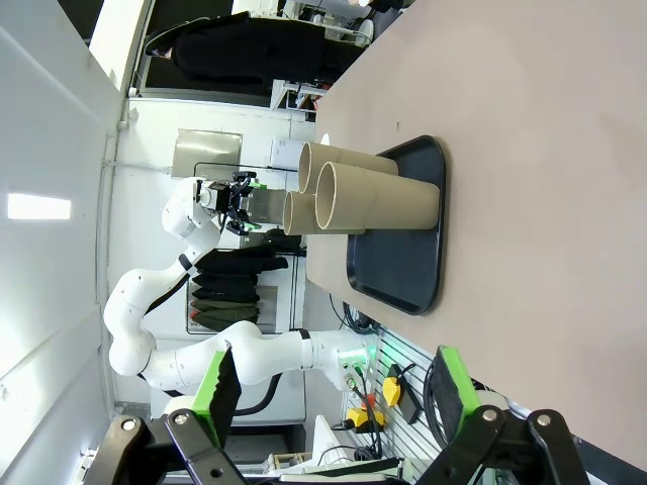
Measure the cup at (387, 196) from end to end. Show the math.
Real size ~ 17.0 cm
Endpoints: (315, 196), (439, 196)
Size in the image = 439 - 315 = 124 px
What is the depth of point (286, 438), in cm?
515.2
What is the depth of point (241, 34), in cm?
203.6
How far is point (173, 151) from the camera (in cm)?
398.3
